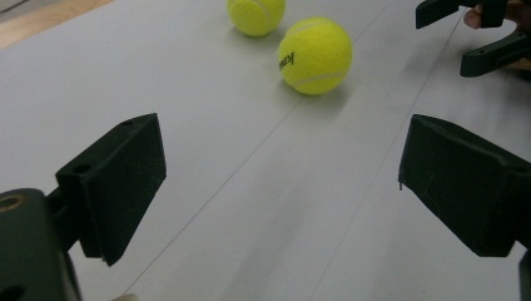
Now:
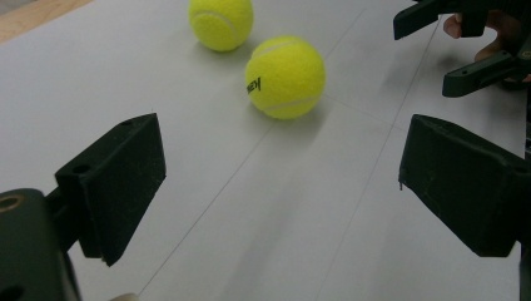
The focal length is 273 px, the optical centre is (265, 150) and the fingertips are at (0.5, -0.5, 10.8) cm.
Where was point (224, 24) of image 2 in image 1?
[260, 9]
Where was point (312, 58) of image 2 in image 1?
[342, 36]
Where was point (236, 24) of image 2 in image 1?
[270, 10]
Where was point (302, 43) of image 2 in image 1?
[333, 23]
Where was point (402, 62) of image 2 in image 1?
[423, 51]
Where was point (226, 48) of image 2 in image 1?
[258, 33]
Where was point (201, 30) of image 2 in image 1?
[237, 15]
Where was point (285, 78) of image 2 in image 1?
[316, 52]
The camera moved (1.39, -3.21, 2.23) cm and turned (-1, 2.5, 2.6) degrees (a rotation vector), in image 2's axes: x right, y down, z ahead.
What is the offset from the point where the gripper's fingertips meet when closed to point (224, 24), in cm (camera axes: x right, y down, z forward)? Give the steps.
Match in image 1: (260, 9)
Lens distortion: small
Corrected for the turn = (260, 9) rotated by (1, -2.5, -2.6) degrees = (241, 3)
Disparity in y = 3 - 24 = -21 px
Pixels from centre = 3 - 150 = -147 px
Depth = (focal length * move down - pixels from centre * move ahead) / disparity = (273 * (-3.21) - (-147) * 2.23) / (-21) = (-876.33 - (-327.81)) / (-21) = -548.52 / (-21) = 26.1 cm
Right of the camera: about -3.9 cm
Down from the camera: about -12.2 cm
Offset = (right, down, depth) - fingertips = (-3.9, -12.2, 26.1) - (0.5, -0.5, 10.8) = (-4.4, -11.7, 15.3) cm
Between the fingers? no
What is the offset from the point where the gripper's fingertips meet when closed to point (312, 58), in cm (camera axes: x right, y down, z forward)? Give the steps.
Match in image 1: (342, 36)
Lens distortion: small
Corrected for the turn = (342, 36) rotated by (1, -2.5, -2.6) degrees = (325, 29)
Disparity in y = 29 - 58 = -29 px
Pixels from centre = 29 - 150 = -121 px
Depth = (focal length * move down - pixels from centre * move ahead) / disparity = (273 * (-3.21) - (-121) * 2.23) / (-29) = (-876.33 - (-269.83)) / (-29) = -606.5 / (-29) = 20.9 cm
Right of the camera = (x - centre x) * depth / focal length = (312 - 265) * 20.9 / 273 = 3.6 cm
Down from the camera = (y - centre y) * depth / focal length = (58 - 150) * 20.9 / 273 = -7.0 cm
Offset = (right, down, depth) - fingertips = (3.6, -7.0, 20.9) - (0.5, -0.5, 10.8) = (3.1, -6.5, 10.1) cm
Between the fingers? no
